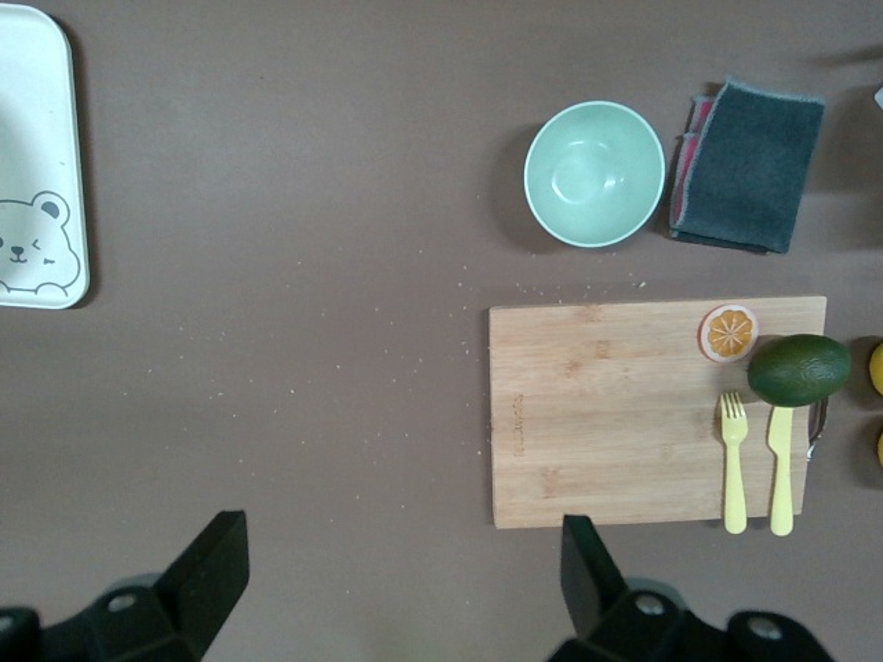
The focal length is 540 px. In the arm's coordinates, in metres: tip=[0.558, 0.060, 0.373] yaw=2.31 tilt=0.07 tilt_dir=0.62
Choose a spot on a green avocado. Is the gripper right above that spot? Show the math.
Green avocado: at (795, 371)
Spot straight below the gripper: (433, 322)
Offset right in the image ≈ 0.322 m
Offset up in the image ≈ -0.038 m
Image right, in the arm's axes = (cos(yaw), sin(yaw)) = (cos(2.31), sin(2.31)) = (-0.674, 0.739)
Image up, in the arm's axes = (-sin(yaw), cos(yaw)) = (-0.739, -0.674)
Move = offset right · image right + offset up · image up = 0.322 · (-0.674, 0.739) + (-0.038) · (-0.739, -0.674) = (-0.189, 0.264) m
Goal = tip + move = (0.558, 0.060) + (-0.189, 0.264) = (0.369, 0.324) m
Length of the move = √((-0.189)² + 0.264²) = 0.325 m
Lined up (within 0.02 m)? 0.325 ≥ 0.02, so no
